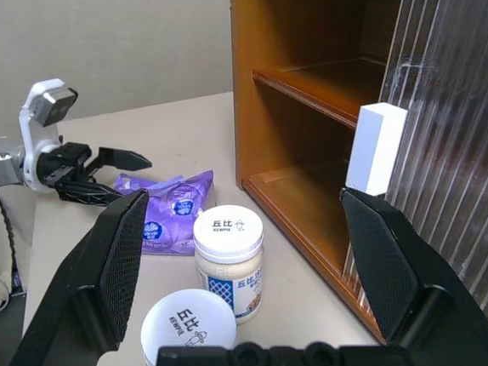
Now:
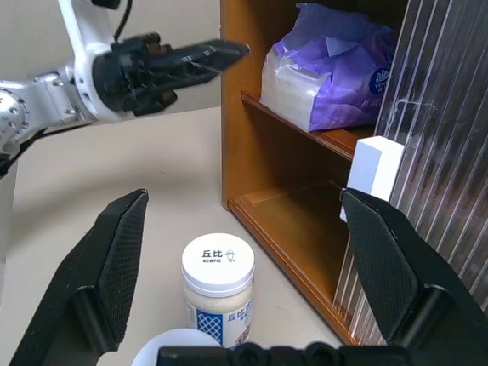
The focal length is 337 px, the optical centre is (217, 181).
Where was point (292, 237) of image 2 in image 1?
[305, 214]
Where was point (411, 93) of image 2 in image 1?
[414, 56]
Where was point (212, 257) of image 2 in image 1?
[222, 226]
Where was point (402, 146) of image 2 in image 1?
[405, 111]
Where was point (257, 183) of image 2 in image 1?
[270, 162]
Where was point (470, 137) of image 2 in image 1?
[470, 96]
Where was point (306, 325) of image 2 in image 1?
[316, 297]
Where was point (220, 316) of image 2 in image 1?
[230, 282]
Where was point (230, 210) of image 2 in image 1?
[245, 189]
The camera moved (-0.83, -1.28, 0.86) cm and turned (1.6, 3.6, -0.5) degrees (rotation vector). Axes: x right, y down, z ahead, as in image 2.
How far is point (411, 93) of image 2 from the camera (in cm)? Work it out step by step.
Same point in image 1: (414, 56)
Lens distortion: small
Corrected for the turn = (414, 56) rotated by (-1.6, -3.6, 0.5) degrees = (386, 72)
Disparity in x = 386 − 411 = -25 px
Pixels from centre = 386 − 217 = 169 px
Depth = (focal length × move right − pixels from centre × move ahead) / disparity = (337 × (-0.83) − 169 × 0.86) / (-25) = (-279.71 − 145.34) / (-25) = -425.05 / (-25) = 17.0 cm
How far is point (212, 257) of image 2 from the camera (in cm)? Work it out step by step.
Same point in image 1: (222, 226)
Lens distortion: small
Corrected for the turn = (222, 226) rotated by (-1.6, -3.6, 0.5) degrees = (200, 236)
Disparity in y = 236 − 257 = -21 px
Pixels from centre = 236 − 181 = 55 px
Depth = (focal length × move down − pixels from centre × move ahead) / disparity = (337 × (-1.28) − 55 × 0.86) / (-21) = (-431.36 − 47.3) / (-21) = -478.66 / (-21) = 22.8 cm
